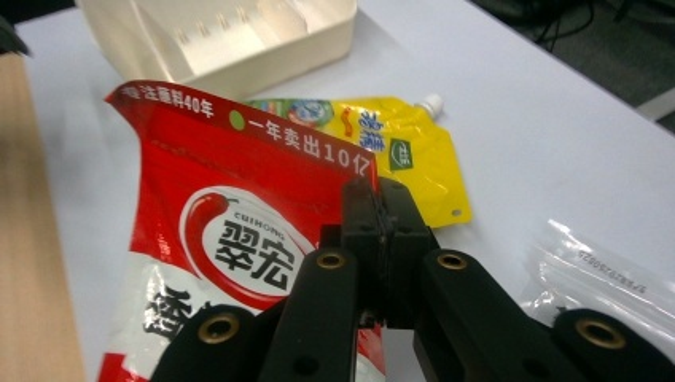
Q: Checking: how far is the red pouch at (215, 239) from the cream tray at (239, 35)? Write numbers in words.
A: Thirty-two centimetres
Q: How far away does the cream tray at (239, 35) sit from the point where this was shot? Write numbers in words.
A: Forty centimetres
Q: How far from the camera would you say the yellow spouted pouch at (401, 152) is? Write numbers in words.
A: Twenty-nine centimetres
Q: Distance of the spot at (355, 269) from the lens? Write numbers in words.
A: Seven centimetres
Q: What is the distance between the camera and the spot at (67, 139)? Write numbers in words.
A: Thirty-three centimetres
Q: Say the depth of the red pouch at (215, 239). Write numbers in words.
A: Sixteen centimetres
